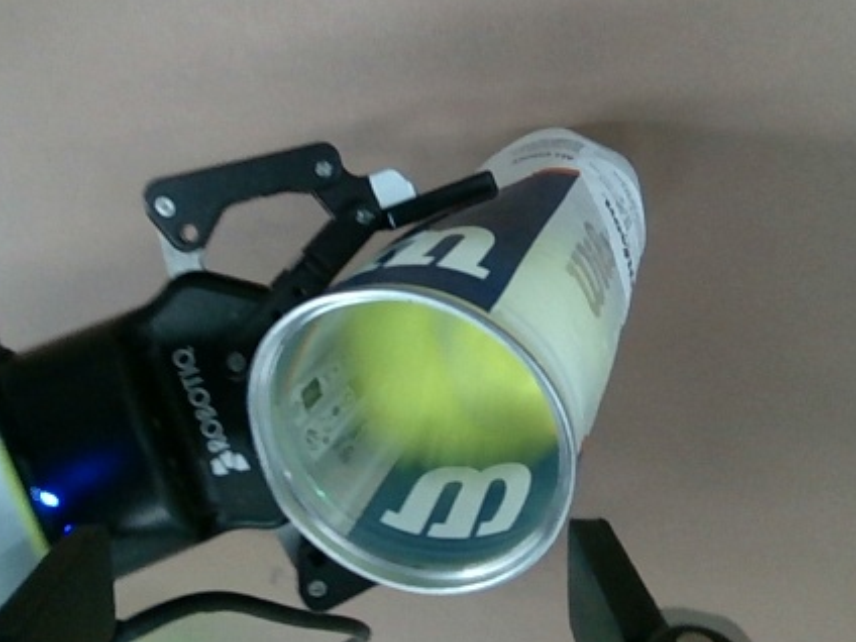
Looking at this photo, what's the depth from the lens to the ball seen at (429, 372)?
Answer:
24.5 cm
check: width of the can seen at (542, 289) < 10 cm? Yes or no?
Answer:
yes
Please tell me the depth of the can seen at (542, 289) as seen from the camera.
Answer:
20.2 cm
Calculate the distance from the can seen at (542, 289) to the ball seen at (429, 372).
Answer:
5.8 cm
